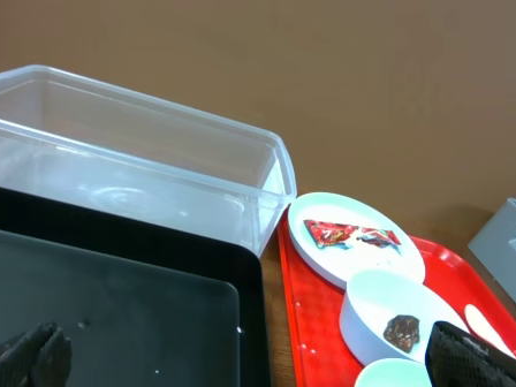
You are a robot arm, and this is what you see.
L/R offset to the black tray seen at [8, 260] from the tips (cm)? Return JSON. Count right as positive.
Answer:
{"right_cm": -20.1}
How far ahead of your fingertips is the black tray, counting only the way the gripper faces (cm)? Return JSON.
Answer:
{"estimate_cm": 18.9}
